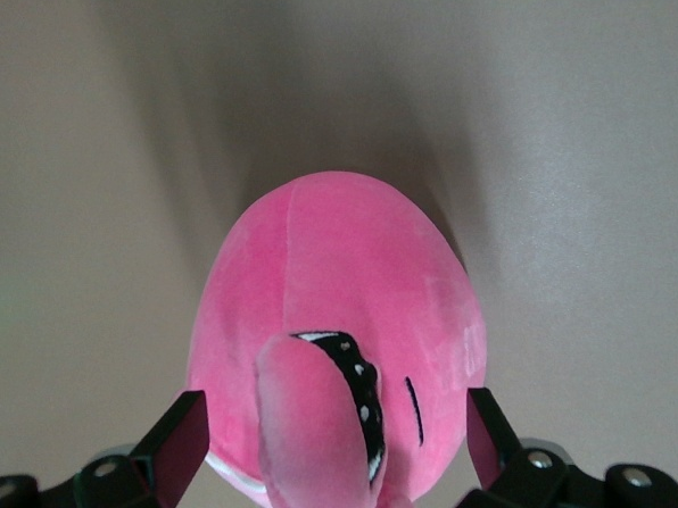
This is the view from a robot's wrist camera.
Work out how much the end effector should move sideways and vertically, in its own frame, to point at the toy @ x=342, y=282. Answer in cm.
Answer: 0.1 cm to the right; 3.9 cm up
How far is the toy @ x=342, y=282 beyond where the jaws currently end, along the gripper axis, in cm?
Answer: 2.2 cm
